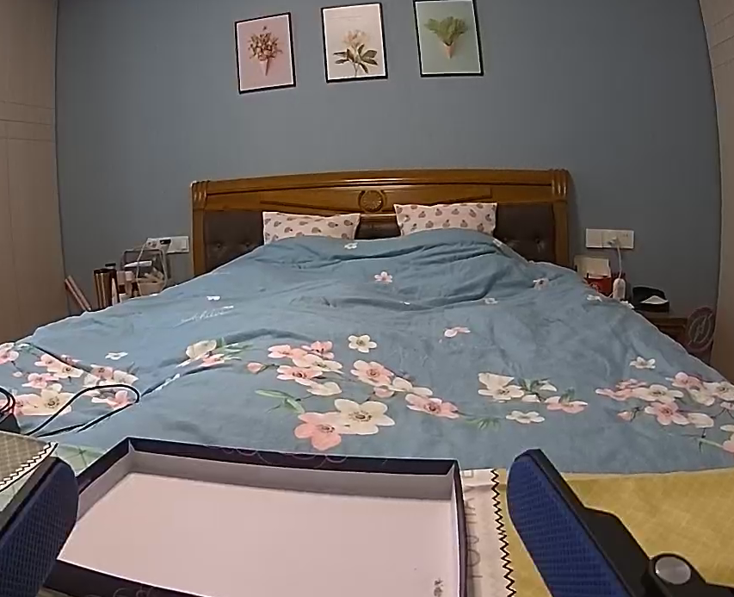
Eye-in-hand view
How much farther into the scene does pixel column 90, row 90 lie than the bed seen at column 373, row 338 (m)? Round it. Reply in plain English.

Pixel column 90, row 90 is farther by 1.5 m.

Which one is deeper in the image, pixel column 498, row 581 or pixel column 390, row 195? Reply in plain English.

Pixel column 390, row 195 is farther.

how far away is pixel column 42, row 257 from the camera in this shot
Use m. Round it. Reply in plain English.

Depth: 2.6 m.

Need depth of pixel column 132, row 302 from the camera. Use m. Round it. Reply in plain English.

Maybe 1.6 m.

